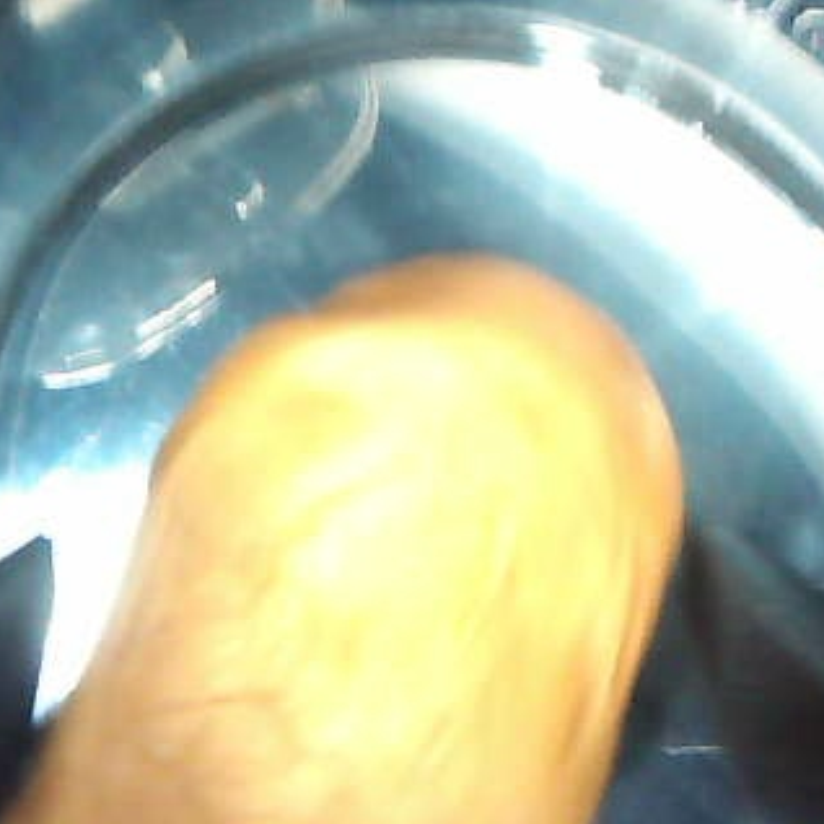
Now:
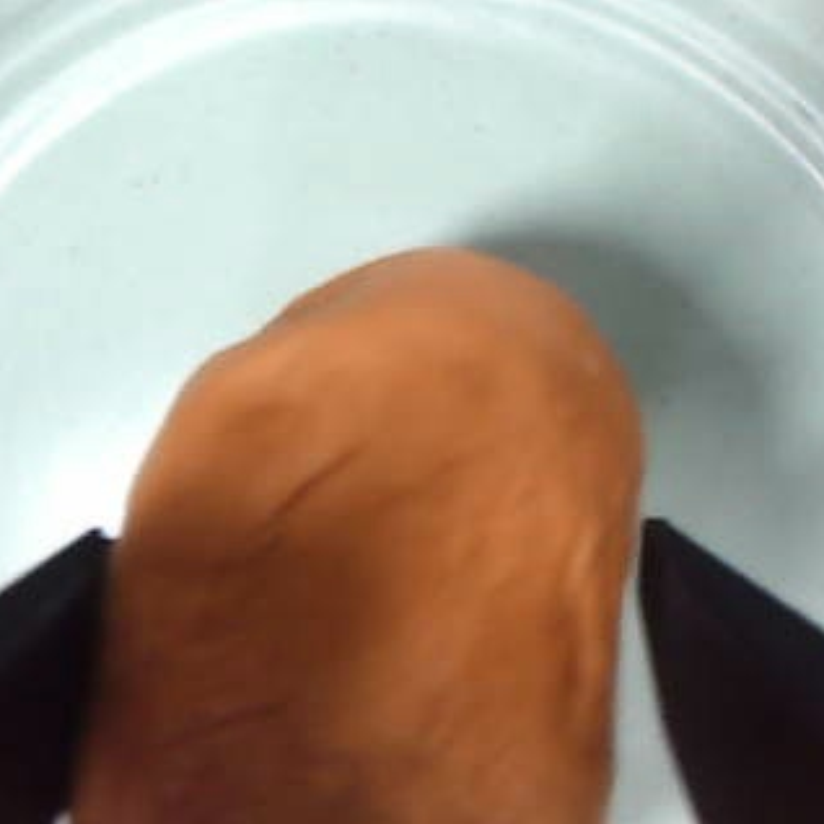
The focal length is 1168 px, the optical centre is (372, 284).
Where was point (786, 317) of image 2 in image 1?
out of view
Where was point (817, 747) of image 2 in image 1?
on the gripper
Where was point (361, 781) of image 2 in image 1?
moved
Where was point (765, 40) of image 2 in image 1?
out of view
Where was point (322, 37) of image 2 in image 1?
out of view
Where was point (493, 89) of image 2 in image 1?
out of view
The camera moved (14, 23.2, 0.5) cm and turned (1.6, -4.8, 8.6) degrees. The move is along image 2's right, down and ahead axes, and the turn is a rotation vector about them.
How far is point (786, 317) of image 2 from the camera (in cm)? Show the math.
Match in image 1: out of view, so can't triangulate
Depth by eye: about 14.1 cm
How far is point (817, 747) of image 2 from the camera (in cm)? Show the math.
Match in image 1: it moves with the camera, so can't triangulate
Depth by eye: about 8.4 cm
